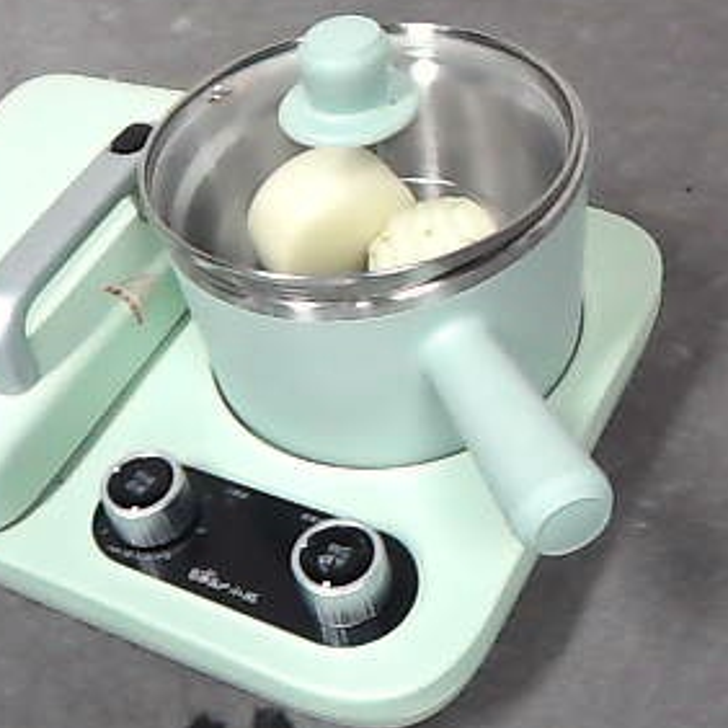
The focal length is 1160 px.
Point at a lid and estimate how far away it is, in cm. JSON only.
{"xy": [484, 122], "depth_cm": 43.9}
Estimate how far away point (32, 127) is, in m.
0.579
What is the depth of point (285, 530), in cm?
43.1
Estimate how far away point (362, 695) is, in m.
0.388
